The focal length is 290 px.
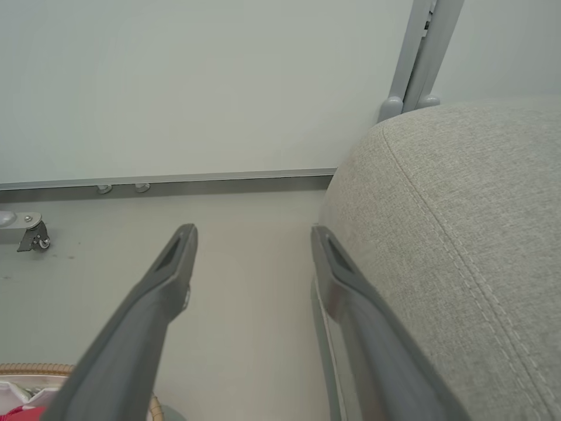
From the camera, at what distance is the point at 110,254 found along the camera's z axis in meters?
0.565

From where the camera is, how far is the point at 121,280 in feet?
1.713

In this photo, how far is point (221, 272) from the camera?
1.792 ft

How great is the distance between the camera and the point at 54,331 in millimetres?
446

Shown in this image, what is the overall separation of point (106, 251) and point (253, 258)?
1.045 ft

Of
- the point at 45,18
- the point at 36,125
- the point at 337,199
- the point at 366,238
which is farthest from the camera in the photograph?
the point at 36,125

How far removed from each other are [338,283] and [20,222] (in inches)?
27.97

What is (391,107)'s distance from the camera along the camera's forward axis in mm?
559

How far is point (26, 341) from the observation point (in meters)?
0.430

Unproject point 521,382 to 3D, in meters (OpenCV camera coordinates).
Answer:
(0.110, 0.079, 0.140)

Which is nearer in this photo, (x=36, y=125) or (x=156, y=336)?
(x=156, y=336)

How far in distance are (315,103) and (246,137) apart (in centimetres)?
14.9

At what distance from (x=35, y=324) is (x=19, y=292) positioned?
0.097 metres

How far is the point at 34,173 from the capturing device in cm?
58.7

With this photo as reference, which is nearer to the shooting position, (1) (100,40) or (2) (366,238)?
(2) (366,238)

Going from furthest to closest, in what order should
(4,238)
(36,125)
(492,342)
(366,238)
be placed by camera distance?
1. (4,238)
2. (36,125)
3. (366,238)
4. (492,342)

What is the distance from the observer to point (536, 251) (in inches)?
6.68

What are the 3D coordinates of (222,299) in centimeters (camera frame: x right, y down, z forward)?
(-10.4, 16.0, 50.5)

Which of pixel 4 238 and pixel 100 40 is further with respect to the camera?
pixel 4 238

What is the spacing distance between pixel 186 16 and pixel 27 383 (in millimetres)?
541

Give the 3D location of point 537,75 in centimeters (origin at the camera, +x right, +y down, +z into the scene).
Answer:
(46.0, -24.2, 54.8)

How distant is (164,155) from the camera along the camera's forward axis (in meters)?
0.593

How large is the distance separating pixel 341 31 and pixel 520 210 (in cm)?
40.6
